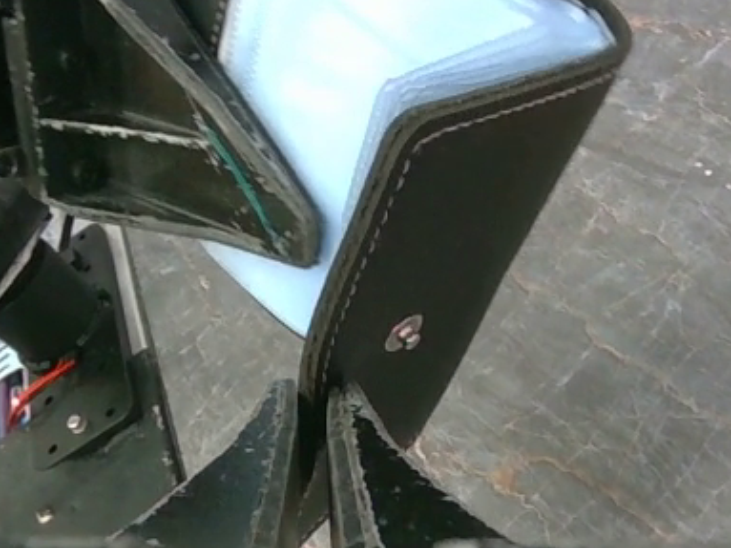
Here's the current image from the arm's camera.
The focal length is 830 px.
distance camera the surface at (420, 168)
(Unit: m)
0.114 metres

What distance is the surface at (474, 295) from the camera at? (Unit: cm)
15.1 centimetres

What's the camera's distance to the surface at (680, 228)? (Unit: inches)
14.8 inches

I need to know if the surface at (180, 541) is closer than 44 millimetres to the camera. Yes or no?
No

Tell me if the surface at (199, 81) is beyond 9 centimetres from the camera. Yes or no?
Yes

